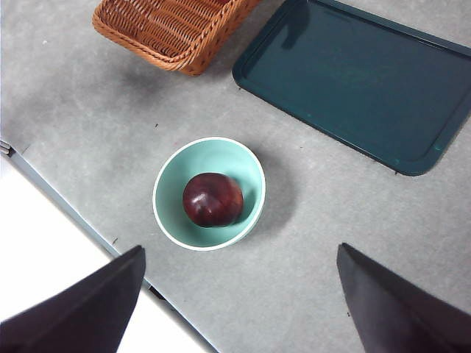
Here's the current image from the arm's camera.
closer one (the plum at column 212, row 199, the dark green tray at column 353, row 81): the plum
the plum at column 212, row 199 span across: 6.4 centimeters
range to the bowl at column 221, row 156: 37.6 centimeters
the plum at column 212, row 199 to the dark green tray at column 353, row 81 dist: 21.9 centimeters
